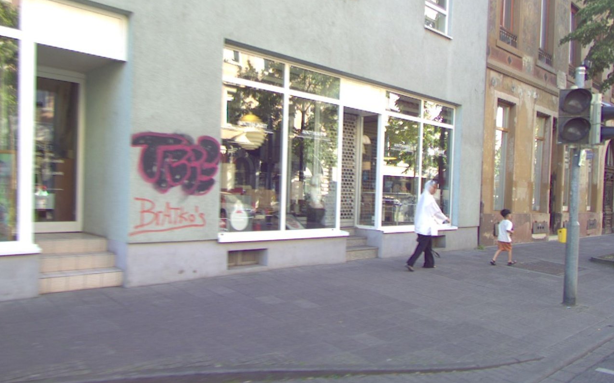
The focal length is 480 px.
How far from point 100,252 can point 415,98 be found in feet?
25.9

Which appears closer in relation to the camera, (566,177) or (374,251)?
(374,251)

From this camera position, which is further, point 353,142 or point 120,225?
point 353,142

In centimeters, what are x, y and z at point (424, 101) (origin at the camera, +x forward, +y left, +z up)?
(1146, -270, 202)

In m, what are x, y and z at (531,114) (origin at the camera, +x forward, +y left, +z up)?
(14.38, -6.43, 2.12)

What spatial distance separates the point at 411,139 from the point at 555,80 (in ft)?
22.1

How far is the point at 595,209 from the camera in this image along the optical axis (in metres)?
18.4

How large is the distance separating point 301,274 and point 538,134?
418 inches

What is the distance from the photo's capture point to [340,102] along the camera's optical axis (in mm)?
8716

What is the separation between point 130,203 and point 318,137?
13.8ft

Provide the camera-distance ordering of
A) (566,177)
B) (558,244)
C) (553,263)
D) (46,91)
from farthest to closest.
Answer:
(566,177)
(558,244)
(553,263)
(46,91)

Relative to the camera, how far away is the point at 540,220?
1493cm

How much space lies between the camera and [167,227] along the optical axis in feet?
20.1

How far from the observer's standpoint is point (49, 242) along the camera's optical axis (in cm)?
573

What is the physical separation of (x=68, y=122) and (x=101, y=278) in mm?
3036

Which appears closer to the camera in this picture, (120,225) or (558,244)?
(120,225)

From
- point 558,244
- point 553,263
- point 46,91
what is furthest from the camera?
point 558,244

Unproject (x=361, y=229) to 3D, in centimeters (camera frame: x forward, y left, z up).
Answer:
(985, -109, -75)

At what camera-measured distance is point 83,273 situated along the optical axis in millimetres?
5492

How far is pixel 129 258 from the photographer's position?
5.80 m

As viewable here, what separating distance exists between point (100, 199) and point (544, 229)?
43.3ft

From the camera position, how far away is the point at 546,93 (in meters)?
14.9

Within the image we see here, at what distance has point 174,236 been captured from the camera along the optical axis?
621 centimetres
